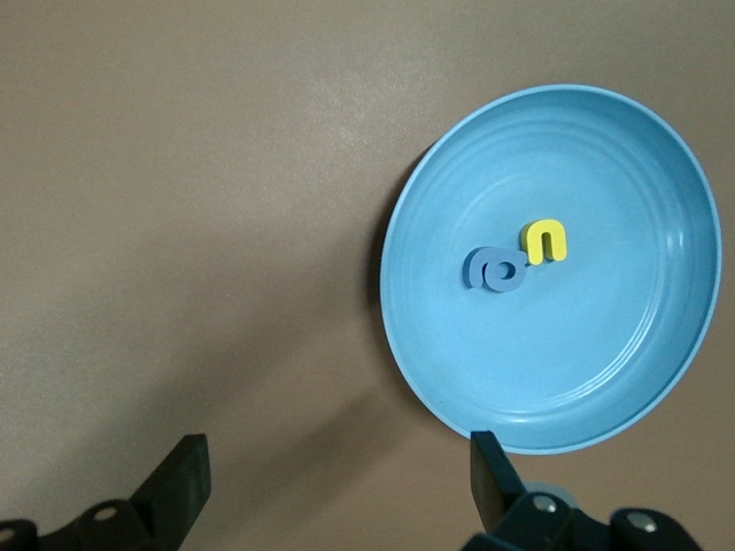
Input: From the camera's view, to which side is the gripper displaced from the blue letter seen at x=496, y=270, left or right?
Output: left
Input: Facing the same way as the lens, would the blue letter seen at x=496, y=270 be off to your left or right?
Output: right
